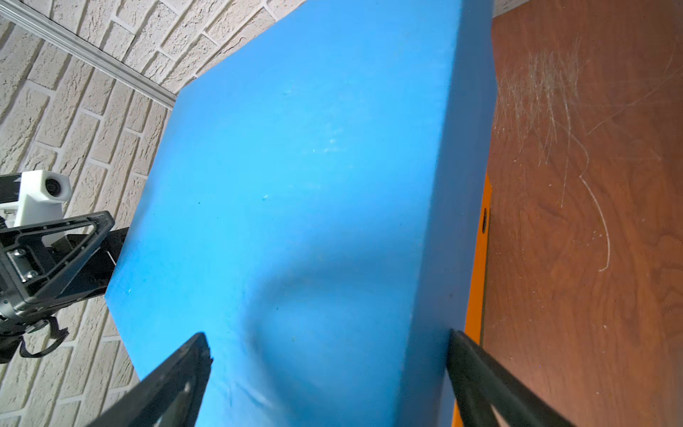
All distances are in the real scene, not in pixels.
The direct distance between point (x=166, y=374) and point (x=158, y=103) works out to 94 cm.
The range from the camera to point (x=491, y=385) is 7 cm.
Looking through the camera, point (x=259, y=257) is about 12 cm away.
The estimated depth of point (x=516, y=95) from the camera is 39 cm.
